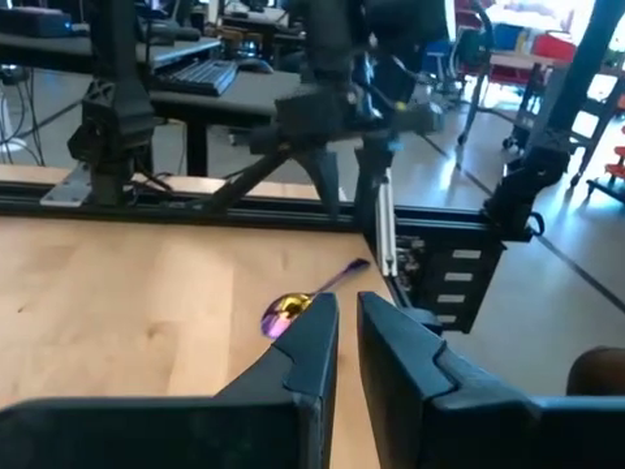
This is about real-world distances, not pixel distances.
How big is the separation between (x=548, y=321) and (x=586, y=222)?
1585 millimetres

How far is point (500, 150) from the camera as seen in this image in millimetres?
4324

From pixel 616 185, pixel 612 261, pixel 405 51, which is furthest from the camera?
pixel 616 185

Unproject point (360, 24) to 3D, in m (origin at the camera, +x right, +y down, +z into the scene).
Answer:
(0.041, -0.182, 0.365)

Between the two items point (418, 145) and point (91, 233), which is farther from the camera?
point (418, 145)

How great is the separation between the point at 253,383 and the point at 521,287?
2.392 metres

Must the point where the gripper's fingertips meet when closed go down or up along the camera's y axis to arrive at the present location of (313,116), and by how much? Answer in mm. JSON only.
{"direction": "up", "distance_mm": 117}

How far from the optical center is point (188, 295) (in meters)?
0.467

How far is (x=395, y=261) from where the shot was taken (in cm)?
56.3

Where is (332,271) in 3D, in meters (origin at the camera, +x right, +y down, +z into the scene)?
(0.026, 0.048, 0.548)

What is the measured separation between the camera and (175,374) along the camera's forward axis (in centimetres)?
36.6

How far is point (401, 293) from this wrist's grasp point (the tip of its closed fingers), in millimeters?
418

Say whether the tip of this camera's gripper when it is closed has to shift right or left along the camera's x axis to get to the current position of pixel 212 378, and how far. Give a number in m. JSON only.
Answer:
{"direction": "left", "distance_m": 0.098}

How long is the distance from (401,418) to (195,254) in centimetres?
49.6

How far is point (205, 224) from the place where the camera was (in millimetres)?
615

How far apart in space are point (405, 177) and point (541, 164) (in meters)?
2.762

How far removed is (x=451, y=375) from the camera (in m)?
0.064

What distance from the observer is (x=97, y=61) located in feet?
1.613

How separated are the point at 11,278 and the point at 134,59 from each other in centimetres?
28.8

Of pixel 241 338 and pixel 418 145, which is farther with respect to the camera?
pixel 418 145

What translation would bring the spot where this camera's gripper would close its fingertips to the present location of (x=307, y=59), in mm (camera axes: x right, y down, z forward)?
(-15, -176, 268)

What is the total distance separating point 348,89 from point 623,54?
3775mm

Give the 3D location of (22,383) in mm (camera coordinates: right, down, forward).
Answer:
(-234, 120, 338)

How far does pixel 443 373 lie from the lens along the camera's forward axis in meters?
0.065

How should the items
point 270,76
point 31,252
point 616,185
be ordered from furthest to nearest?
point 616,185, point 270,76, point 31,252

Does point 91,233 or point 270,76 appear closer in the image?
point 91,233

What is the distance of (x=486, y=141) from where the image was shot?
4605 millimetres
